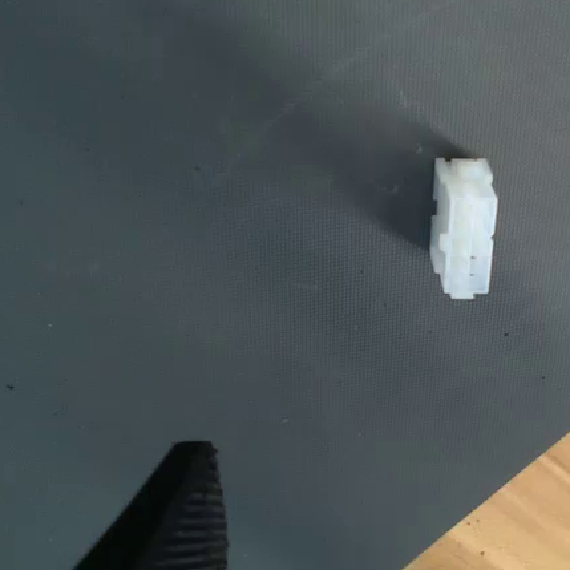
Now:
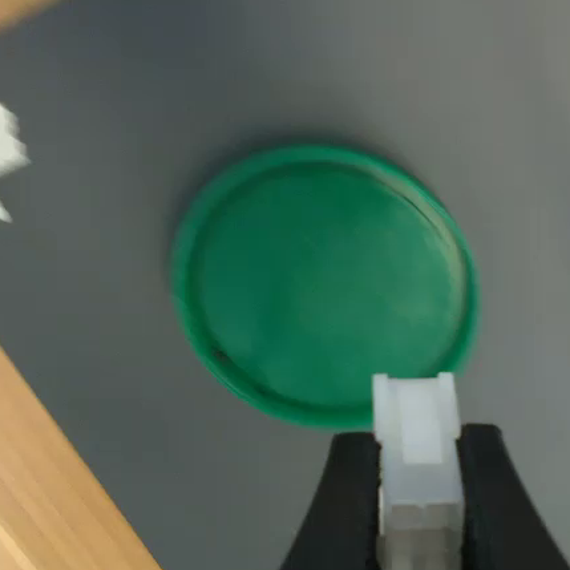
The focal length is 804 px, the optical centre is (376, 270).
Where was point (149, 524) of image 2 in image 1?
out of view
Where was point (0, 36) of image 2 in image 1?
out of view
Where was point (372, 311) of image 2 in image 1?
out of view
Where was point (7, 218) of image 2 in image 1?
out of view
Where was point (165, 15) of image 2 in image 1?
out of view
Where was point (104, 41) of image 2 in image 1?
out of view
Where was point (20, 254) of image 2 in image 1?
out of view
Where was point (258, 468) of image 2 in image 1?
out of view
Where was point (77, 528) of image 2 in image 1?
out of view
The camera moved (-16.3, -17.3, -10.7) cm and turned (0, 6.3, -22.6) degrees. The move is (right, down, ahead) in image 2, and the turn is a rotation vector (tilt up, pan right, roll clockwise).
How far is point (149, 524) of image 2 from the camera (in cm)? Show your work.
In image 1: out of view, so can't triangulate
Depth by eye ≈ 27.7 cm
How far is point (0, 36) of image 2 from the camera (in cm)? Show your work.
In image 1: out of view, so can't triangulate
Depth by eye ≈ 20.9 cm
